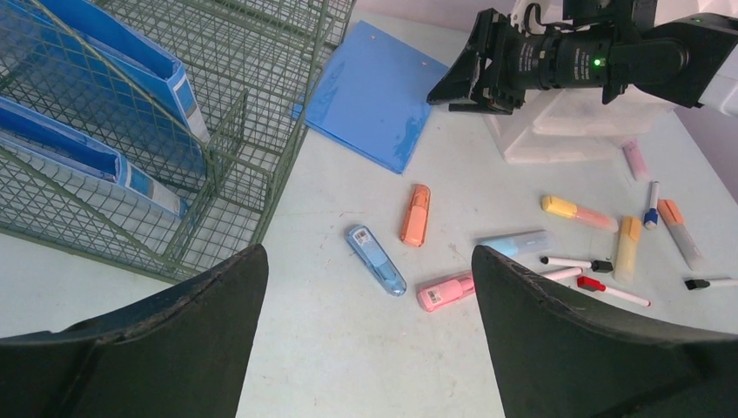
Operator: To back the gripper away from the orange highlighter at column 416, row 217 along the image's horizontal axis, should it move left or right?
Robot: left
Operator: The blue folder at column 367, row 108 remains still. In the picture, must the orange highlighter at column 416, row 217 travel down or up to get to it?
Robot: up
